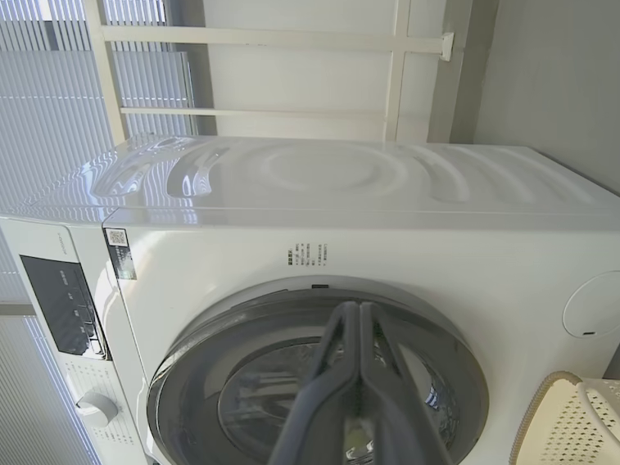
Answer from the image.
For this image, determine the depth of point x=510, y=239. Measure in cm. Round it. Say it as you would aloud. forty-three centimetres
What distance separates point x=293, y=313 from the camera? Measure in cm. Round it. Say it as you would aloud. forty-three centimetres
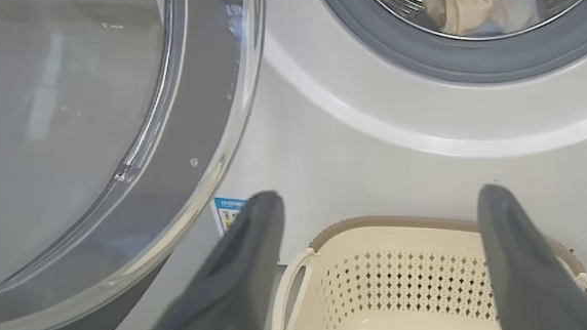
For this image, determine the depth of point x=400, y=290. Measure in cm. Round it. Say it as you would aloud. fifty-seven centimetres
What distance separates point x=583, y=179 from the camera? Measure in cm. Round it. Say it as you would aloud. forty-five centimetres
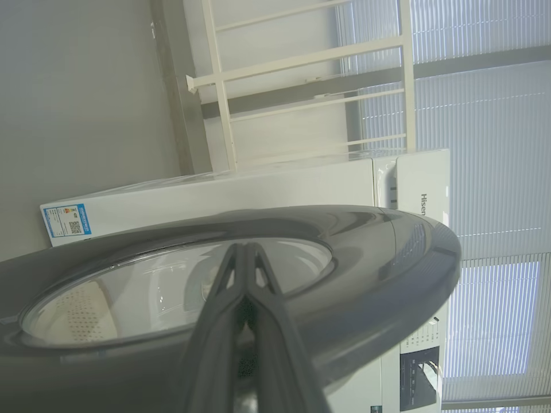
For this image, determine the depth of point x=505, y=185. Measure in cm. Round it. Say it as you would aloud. one hundred sixteen centimetres
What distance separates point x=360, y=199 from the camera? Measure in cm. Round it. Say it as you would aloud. forty-five centimetres
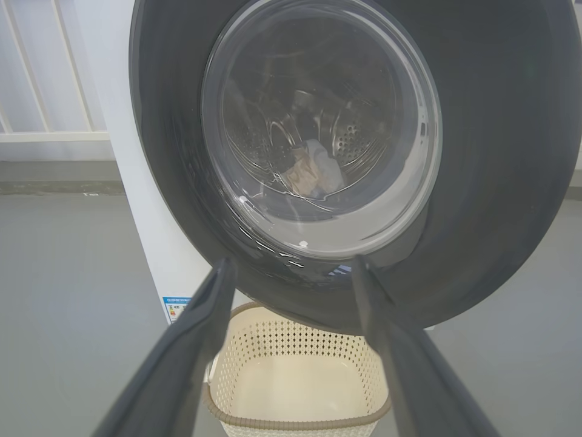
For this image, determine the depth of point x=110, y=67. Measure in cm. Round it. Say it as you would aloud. thirty-seven centimetres
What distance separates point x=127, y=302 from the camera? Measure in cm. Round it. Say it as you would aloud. seventy-two centimetres
